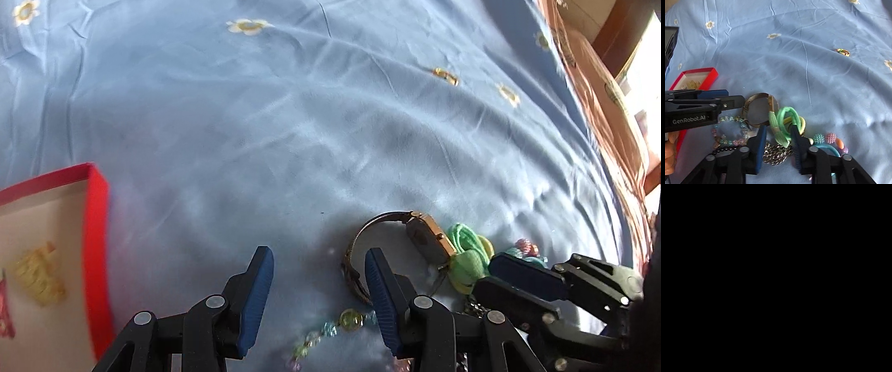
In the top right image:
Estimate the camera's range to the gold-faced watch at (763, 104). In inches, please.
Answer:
7.1in
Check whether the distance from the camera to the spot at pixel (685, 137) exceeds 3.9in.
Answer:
Yes
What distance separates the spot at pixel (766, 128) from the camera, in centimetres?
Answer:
11.1cm
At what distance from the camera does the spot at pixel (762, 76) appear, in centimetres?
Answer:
22.0cm
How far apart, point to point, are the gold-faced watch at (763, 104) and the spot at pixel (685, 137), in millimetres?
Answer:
192mm
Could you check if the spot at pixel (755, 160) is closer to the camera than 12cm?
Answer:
Yes
